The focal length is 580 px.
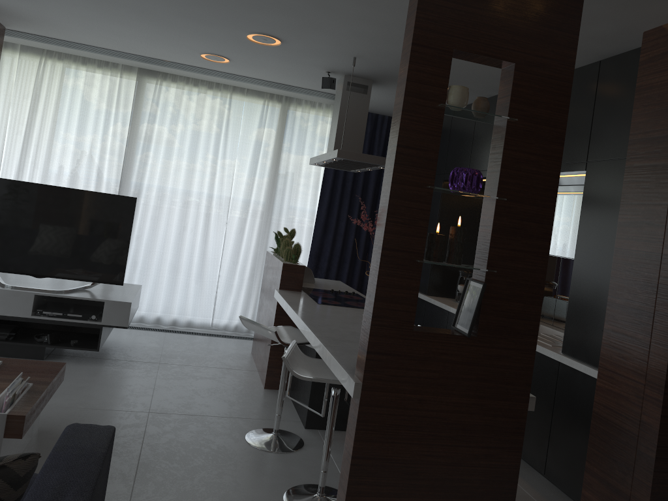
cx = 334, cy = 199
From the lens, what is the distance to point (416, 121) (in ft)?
7.37

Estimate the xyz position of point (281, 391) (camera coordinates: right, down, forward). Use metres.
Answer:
(-0.31, 1.15, 3.43)

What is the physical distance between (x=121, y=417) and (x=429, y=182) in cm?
244

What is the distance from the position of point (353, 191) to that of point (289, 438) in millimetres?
3281

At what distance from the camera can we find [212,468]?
296 cm

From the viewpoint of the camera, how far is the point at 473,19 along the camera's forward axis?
7.55ft

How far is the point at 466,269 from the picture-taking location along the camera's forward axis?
18.1 ft

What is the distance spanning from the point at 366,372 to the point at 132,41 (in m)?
3.66

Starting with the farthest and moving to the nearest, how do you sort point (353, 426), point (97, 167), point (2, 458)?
1. point (97, 167)
2. point (353, 426)
3. point (2, 458)

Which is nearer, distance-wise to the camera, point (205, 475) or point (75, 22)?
point (205, 475)

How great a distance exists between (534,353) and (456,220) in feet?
2.10

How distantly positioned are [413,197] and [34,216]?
11.0 feet

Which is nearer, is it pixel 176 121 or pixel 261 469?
pixel 261 469

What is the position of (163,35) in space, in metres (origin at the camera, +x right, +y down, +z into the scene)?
(-1.31, -1.25, 4.42)

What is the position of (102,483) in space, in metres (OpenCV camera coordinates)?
(-0.76, 0.93, 1.88)

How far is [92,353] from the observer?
4.63m

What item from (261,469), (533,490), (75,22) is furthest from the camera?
(75,22)

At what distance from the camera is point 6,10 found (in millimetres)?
4358

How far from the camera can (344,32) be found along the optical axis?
3.70 meters

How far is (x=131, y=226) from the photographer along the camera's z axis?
4.55 m

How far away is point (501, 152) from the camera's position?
235cm

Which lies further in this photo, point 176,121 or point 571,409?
point 176,121

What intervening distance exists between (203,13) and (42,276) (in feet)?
7.73
